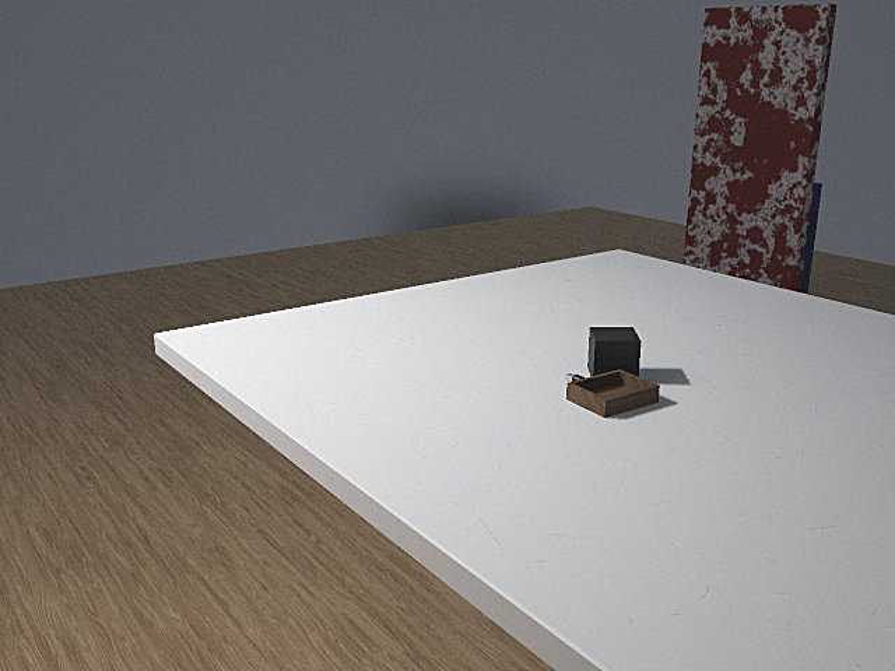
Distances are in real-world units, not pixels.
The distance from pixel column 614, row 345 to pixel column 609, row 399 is 9.8 centimeters.
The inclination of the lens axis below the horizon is 18°.
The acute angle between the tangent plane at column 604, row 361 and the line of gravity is 0°.
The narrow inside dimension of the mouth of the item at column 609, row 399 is 5.1 centimeters.
